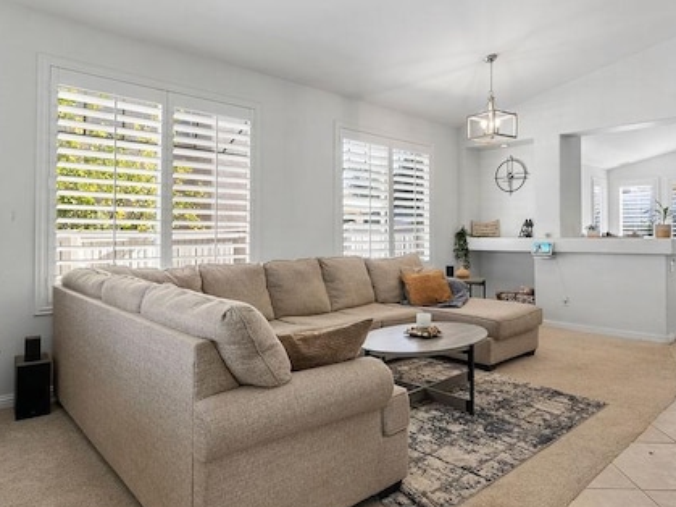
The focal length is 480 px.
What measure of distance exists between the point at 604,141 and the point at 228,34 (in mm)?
6873

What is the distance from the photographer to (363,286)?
4.81 meters

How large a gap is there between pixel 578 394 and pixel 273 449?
103 inches

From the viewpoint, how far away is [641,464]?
2488 mm

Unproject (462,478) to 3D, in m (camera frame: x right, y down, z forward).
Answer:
(0.59, 1.06, 2.33)

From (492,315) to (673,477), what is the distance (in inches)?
73.0

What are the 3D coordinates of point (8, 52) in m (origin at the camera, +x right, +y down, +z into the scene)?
(-2.22, -1.36, 3.20)

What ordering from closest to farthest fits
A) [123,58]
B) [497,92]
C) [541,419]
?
[541,419], [123,58], [497,92]

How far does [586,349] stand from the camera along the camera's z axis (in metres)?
4.71

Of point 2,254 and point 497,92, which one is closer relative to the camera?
point 2,254

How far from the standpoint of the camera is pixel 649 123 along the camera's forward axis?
5.16 metres

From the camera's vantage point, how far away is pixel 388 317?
4.14 metres

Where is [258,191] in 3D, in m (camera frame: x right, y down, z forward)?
(-0.75, -0.60, 4.56)

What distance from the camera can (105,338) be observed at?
7.86ft

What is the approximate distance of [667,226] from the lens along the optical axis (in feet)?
17.1

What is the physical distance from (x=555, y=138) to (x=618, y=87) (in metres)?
0.83

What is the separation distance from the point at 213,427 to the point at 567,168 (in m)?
5.57

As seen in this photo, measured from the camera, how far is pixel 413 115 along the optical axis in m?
6.18

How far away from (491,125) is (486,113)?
0.47ft

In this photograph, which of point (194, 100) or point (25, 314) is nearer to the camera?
point (25, 314)

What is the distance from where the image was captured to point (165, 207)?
3935mm

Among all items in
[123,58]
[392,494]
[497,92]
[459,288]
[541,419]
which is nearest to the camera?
[392,494]

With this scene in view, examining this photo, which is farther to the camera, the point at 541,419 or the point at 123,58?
the point at 123,58
